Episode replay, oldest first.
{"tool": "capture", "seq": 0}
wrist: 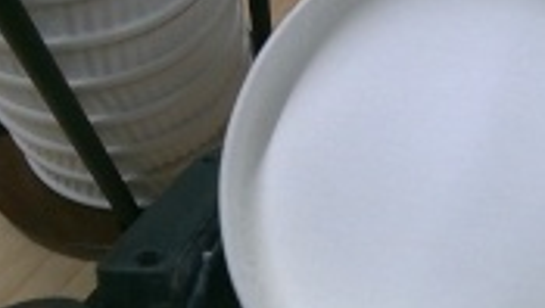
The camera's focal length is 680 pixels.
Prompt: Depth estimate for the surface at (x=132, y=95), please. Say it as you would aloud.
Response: One hundred ninety millimetres.

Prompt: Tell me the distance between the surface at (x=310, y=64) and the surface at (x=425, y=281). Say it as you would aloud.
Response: Twenty-seven millimetres.

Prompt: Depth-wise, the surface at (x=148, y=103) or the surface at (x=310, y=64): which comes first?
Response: The surface at (x=310, y=64).

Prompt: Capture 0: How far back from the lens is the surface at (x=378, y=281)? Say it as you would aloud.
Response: Seventy-three millimetres.

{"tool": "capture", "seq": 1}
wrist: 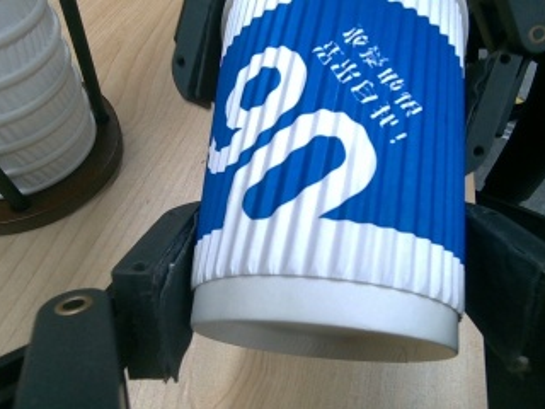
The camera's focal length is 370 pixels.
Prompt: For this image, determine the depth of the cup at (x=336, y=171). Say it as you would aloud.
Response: Sixty-four millimetres.

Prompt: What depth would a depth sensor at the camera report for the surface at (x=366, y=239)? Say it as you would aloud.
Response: Sixty-one millimetres.

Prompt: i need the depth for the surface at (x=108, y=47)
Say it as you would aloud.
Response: Two hundred sixty-seven millimetres.

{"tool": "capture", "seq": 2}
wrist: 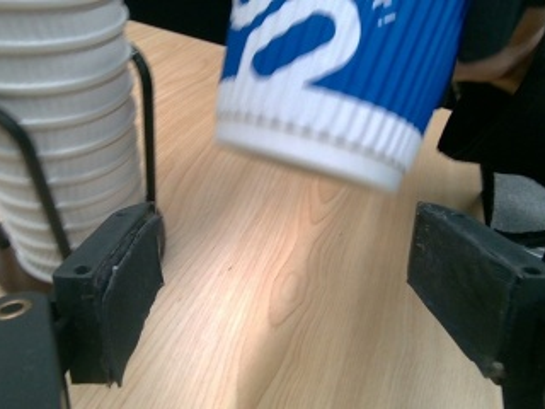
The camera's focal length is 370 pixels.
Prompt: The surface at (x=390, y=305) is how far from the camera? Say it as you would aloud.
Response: Two hundred forty-nine millimetres.

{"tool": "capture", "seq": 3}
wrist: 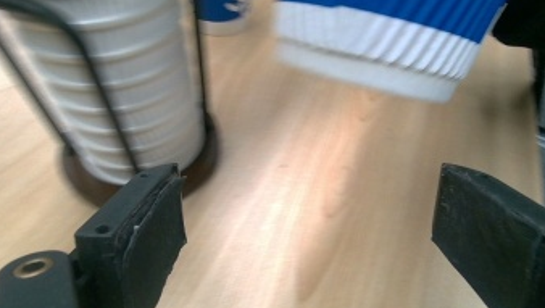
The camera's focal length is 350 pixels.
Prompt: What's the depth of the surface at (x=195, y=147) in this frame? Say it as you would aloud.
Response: Two hundred thirty-two millimetres.

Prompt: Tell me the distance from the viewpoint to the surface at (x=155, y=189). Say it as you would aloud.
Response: Eighty-five millimetres.

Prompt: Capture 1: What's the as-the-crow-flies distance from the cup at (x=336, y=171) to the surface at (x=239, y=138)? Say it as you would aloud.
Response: Twenty millimetres.

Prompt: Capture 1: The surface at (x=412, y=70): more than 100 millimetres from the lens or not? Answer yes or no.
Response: No.

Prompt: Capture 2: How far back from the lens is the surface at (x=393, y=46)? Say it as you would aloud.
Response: Eighty-one millimetres.

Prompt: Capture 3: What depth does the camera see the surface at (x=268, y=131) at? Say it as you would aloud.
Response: Two hundred seventy-two millimetres.

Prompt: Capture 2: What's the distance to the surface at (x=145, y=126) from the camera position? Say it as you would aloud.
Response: One hundred ninety-seven millimetres.

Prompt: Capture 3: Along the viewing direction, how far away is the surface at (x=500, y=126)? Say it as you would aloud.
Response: Two hundred eighty-six millimetres.

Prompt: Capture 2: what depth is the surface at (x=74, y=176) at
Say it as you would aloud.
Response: One hundred sixty millimetres.

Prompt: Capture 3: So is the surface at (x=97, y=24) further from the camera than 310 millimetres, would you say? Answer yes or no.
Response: No.

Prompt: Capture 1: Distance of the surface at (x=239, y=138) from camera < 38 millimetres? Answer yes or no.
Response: No.

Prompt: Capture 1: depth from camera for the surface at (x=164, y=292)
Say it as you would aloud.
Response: Sixty-eight millimetres.

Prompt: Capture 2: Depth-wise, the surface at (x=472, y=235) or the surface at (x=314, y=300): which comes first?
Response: The surface at (x=472, y=235).

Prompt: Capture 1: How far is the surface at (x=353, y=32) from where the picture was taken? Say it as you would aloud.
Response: Sixty-nine millimetres.

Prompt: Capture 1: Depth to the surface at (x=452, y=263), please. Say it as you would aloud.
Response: Sixty-seven millimetres.

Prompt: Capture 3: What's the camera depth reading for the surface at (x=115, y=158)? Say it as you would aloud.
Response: One hundred ninety-nine millimetres.

